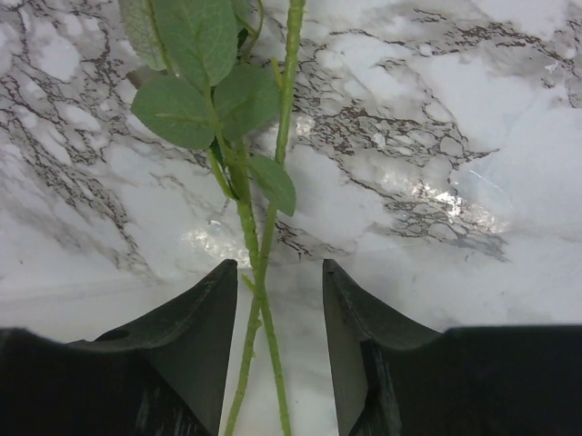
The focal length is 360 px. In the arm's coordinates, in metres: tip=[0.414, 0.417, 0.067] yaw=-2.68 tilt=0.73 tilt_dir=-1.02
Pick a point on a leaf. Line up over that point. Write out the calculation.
Leaf: pixel (173, 109)
Spot straight below the gripper: (289, 243)
Gap right in the picture ~ -0.042 m
Gap up in the picture ~ 0.066 m
Picture right, in the arm's axes = (cos(yaw), sin(yaw)) = (cos(-2.68), sin(-2.68)) = (-0.895, -0.445)
Picture up, in the arm's axes = (-sin(yaw), cos(yaw)) = (0.445, -0.895)
Move = gap right * picture right + gap up * picture up = -0.042 * (-0.895, -0.445) + 0.066 * (0.445, -0.895) = (0.067, -0.040) m
New position = tip + move = (0.414, 0.417) + (0.067, -0.040) = (0.481, 0.377) m
Length of the move = sqrt(0.067**2 + (-0.040)**2) = 0.078 m
Lined up before the move (within 0.02 m)? 0.078 >= 0.02, so no
